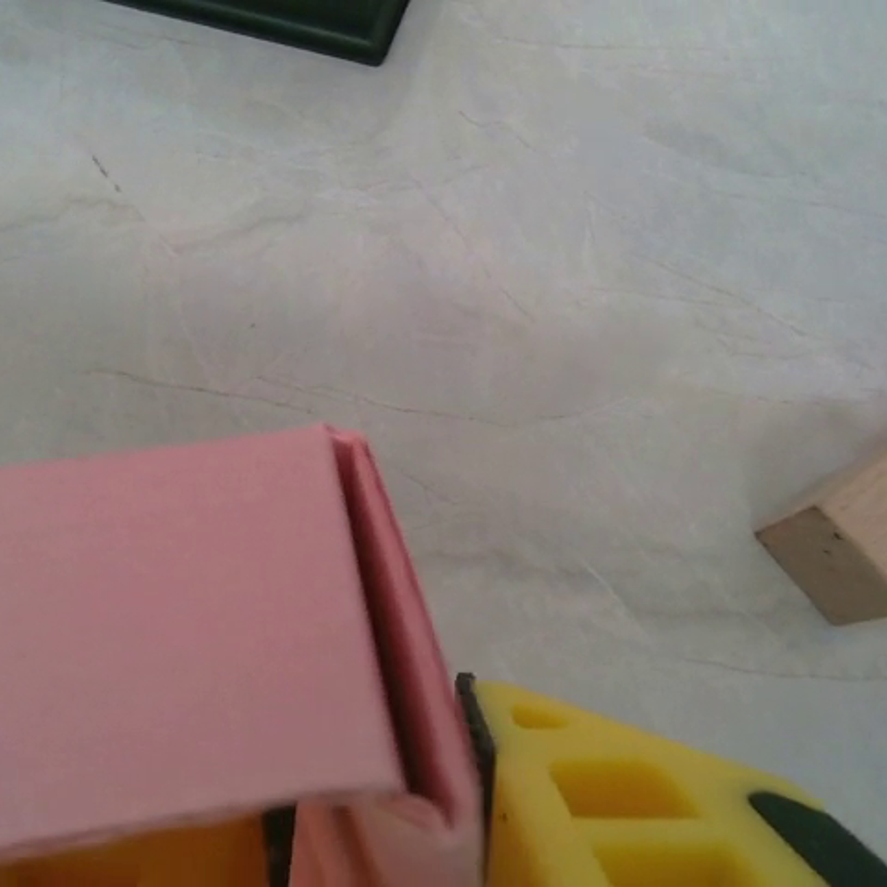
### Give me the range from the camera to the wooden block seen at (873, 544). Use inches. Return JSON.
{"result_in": 6.3}

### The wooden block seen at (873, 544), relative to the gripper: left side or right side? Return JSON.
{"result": "right"}

